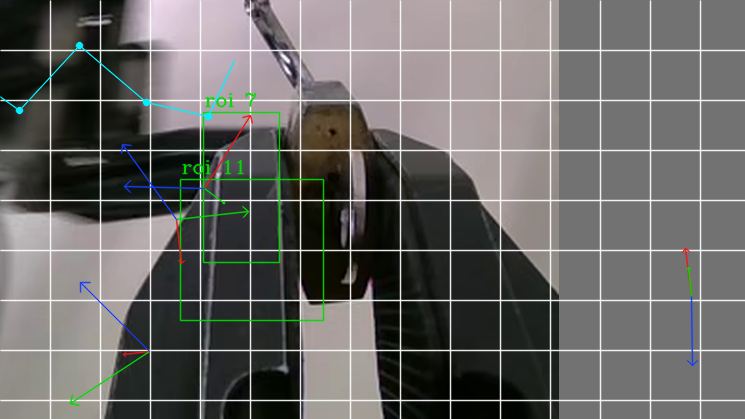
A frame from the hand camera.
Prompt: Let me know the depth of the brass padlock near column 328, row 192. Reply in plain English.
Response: By my estimate, the brass padlock near column 328, row 192 is 90 mm from the camera.

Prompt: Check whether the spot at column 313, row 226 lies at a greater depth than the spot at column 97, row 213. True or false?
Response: false

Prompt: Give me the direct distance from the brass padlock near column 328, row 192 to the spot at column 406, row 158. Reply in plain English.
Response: Measured point to point, the brass padlock near column 328, row 192 and the spot at column 406, row 158 are 10 mm apart.

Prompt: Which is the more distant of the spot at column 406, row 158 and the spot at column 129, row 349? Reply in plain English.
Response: Comparing the spot at column 129, row 349 and the spot at column 406, row 158, the more distant object is the spot at column 406, row 158.

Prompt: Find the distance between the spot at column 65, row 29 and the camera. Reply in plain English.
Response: The z-distance from the camera to the spot at column 65, row 29 is 204 mm.

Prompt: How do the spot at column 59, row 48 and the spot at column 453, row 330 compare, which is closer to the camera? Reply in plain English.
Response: Between the spot at column 59, row 48 and the spot at column 453, row 330, the one closer to the camera is the spot at column 453, row 330.

